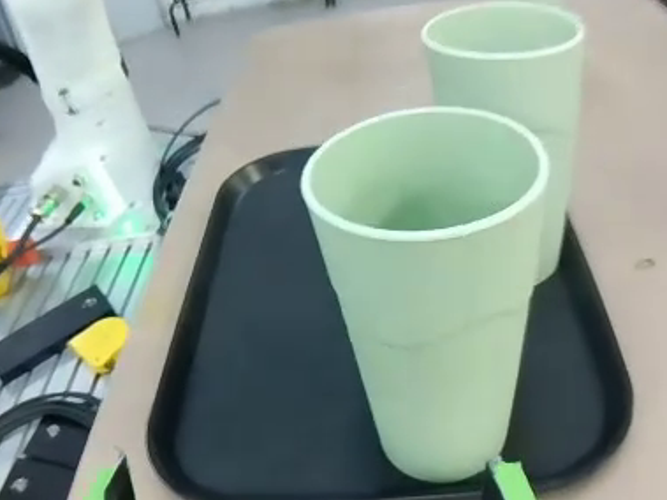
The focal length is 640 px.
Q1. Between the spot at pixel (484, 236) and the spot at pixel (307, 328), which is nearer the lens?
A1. Of the spot at pixel (484, 236) and the spot at pixel (307, 328), the one nearer the lens is the spot at pixel (484, 236).

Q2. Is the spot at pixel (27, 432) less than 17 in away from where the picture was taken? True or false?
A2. false

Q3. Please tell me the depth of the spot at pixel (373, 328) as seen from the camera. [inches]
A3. In camera coordinates, the spot at pixel (373, 328) has a depth of 8.9 in.

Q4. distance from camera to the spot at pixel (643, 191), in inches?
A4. From where the picture was taken, the spot at pixel (643, 191) is about 17.7 in away.

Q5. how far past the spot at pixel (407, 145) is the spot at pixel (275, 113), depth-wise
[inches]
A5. The distance from the camera to the spot at pixel (275, 113) minus the distance to the spot at pixel (407, 145) comes out to 15.5 in.

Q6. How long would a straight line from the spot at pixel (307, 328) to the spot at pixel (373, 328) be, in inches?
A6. The segment joining the spot at pixel (307, 328) and the spot at pixel (373, 328) has a length of 6.8 in.

